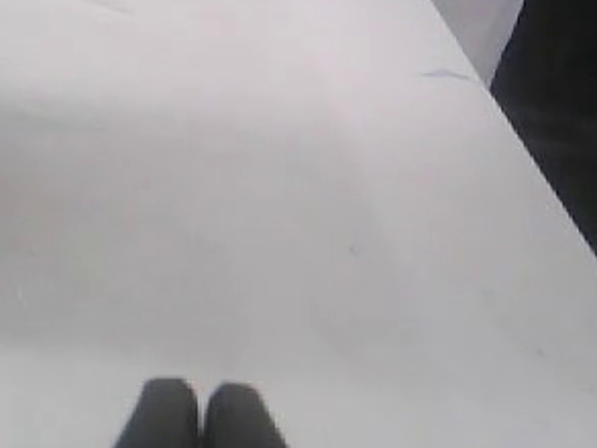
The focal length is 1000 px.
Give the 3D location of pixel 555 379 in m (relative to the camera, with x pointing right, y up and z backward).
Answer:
(0.102, -0.062, -0.418)

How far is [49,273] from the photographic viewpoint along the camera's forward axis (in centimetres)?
40.3

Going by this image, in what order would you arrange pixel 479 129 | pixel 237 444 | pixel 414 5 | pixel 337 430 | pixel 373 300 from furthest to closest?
pixel 414 5, pixel 479 129, pixel 373 300, pixel 337 430, pixel 237 444

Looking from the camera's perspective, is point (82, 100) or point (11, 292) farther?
point (82, 100)

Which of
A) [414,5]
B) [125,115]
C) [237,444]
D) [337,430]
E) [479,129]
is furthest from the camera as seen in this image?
[414,5]

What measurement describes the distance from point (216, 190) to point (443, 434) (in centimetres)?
16.7

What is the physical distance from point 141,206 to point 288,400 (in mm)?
129

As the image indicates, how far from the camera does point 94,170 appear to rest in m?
0.47

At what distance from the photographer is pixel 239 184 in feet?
1.60

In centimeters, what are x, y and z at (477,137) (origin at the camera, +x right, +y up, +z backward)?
(10.1, 5.0, -58.5)

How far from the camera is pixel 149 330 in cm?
38.9

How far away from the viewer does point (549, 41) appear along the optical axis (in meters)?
2.14

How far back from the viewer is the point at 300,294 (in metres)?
0.43

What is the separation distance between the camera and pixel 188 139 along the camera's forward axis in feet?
1.69

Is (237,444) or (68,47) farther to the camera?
(68,47)

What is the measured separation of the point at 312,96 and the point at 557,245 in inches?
6.46

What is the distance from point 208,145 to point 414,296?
0.14m

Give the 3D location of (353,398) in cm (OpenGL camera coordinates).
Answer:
(2.0, -6.5, -38.4)

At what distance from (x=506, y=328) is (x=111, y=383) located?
0.17 m

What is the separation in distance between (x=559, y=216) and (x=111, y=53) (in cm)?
26.4

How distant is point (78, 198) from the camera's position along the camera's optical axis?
45.1cm

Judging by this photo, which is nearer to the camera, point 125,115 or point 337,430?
point 337,430

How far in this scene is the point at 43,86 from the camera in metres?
0.53
